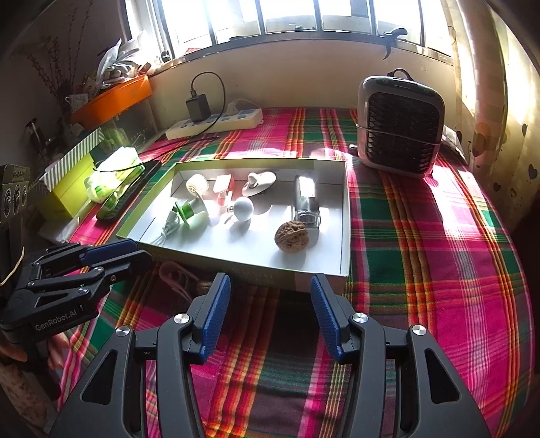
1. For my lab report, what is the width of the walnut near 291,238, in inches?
1.1 inches.
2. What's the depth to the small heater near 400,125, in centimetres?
19.2 centimetres.
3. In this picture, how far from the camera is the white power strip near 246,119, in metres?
0.404 metres.
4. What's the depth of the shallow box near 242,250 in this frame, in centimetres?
20.3 centimetres.
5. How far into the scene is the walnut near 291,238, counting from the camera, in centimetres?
17.8 centimetres.
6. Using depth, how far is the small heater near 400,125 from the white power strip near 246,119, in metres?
0.315 metres.
